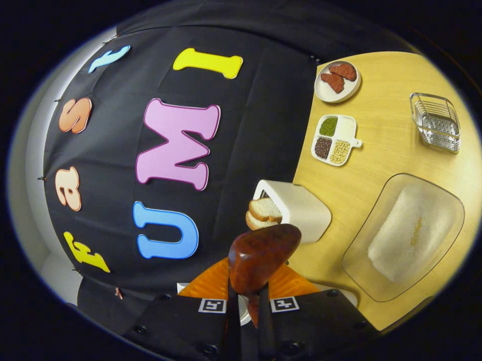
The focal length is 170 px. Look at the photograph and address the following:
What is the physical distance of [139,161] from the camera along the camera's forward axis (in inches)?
21.04

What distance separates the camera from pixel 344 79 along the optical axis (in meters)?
0.32

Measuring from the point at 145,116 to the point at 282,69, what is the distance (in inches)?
25.56

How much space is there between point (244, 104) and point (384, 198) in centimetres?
59.4

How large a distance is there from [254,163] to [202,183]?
226 mm

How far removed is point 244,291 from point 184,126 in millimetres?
605

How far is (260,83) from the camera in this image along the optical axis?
0.57 meters

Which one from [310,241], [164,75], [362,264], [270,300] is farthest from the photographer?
[164,75]

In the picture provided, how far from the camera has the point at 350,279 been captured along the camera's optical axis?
0.824 ft

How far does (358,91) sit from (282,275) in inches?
20.09

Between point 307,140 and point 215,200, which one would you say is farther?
point 215,200

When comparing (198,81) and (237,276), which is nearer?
(237,276)

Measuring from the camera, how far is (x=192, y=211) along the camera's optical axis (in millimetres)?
625

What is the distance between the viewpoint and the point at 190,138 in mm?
566

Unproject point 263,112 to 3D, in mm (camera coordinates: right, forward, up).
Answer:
(89, 600, 316)

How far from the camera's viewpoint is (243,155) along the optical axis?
62.4 centimetres

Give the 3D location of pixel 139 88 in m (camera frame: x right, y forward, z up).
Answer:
(-0.433, 0.463, 0.446)

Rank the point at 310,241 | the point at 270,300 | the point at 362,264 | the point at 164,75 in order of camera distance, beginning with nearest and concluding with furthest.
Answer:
the point at 270,300 → the point at 362,264 → the point at 310,241 → the point at 164,75

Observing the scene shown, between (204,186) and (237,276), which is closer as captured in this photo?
(237,276)

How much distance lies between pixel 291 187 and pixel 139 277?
35.52 inches

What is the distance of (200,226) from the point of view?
647 millimetres

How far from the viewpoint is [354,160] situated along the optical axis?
330 mm

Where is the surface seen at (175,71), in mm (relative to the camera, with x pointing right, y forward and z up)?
(-277, 481, 521)
